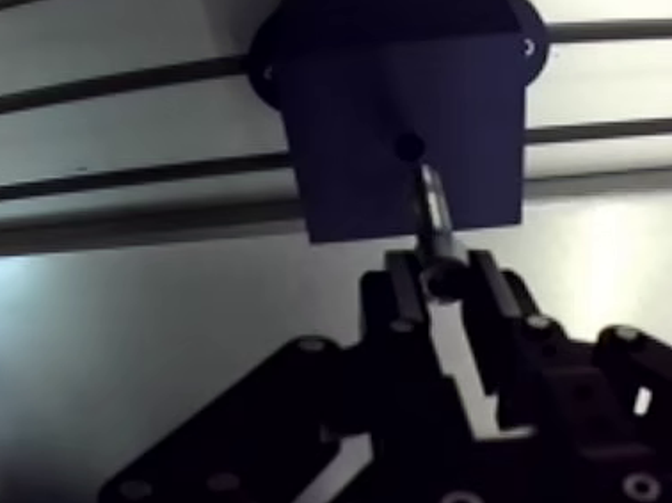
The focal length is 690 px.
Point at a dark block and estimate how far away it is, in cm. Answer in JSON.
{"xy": [368, 47], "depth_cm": 19.1}
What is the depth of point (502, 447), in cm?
10.2
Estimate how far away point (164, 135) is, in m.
0.297
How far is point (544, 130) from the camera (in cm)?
29.2
